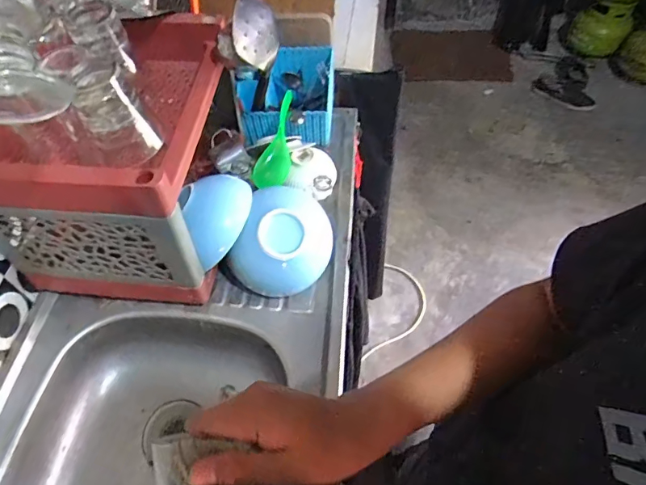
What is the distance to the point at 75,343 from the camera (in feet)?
2.286

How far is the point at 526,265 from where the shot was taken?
1757 mm

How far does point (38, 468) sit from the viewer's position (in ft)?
2.086

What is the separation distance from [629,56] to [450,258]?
1.443 meters

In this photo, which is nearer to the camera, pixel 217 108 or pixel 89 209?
pixel 89 209

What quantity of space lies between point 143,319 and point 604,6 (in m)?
2.457

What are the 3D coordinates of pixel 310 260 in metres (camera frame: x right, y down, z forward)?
(-0.021, 0.029, 0.726)

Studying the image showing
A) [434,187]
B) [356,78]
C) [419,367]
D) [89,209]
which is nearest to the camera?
[419,367]

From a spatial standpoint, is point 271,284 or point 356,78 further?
point 356,78

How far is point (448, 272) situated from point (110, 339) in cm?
130.5

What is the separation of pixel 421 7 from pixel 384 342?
76.79 inches

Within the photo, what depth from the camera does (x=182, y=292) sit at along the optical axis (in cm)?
67.4

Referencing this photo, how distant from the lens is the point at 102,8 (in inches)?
22.05

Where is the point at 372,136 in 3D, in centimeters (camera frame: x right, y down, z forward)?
(10.5, -22.9, 99.7)

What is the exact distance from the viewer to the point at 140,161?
56.6cm

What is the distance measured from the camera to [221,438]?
284 millimetres

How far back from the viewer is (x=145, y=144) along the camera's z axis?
556 millimetres

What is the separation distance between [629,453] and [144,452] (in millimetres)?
678

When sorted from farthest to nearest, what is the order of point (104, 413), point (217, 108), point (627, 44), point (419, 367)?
point (627, 44), point (217, 108), point (104, 413), point (419, 367)

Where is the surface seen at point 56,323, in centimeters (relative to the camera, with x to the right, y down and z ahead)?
(-43.1, 13.2, 70.3)

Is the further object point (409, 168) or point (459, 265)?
point (409, 168)

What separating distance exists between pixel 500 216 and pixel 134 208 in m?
1.689

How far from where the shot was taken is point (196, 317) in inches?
27.92
